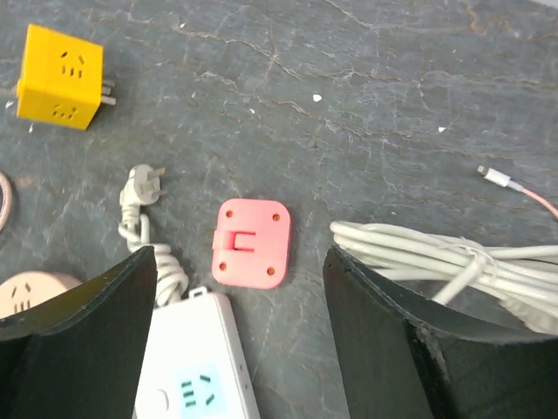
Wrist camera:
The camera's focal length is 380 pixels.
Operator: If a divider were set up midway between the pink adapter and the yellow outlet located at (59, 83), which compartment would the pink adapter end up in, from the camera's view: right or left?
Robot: right
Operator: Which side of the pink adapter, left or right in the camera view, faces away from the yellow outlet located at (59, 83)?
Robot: right
